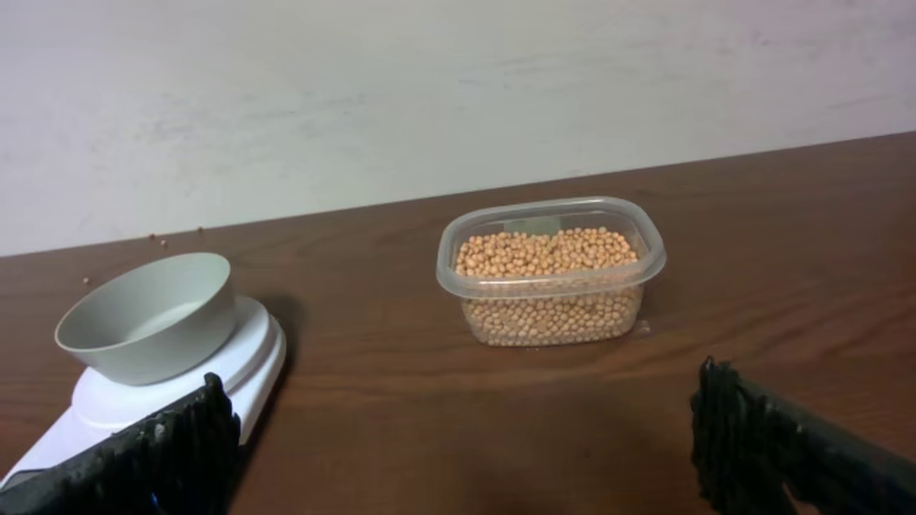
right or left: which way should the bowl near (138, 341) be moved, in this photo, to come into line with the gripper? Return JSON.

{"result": "right"}

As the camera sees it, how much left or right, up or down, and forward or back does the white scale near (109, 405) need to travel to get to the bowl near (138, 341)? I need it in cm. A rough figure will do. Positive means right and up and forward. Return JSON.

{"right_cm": 4, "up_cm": 5, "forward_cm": -3}

